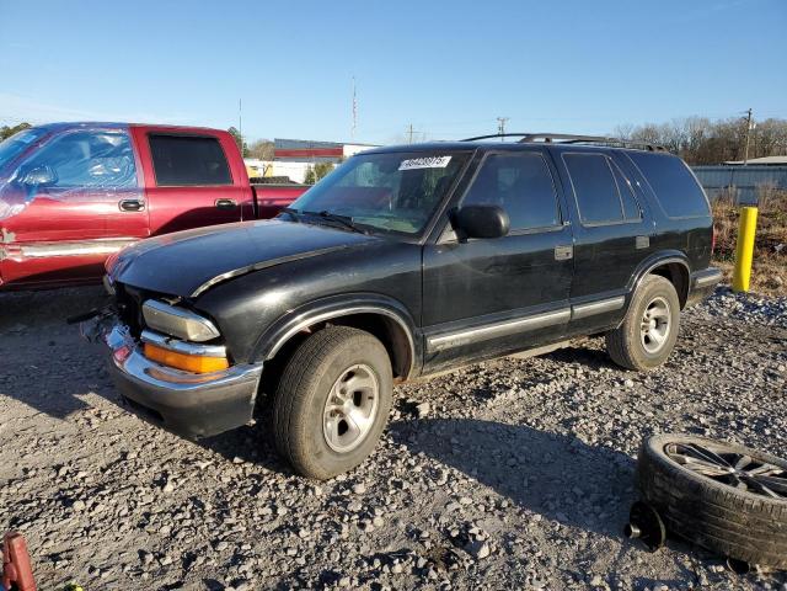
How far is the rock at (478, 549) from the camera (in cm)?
273.4
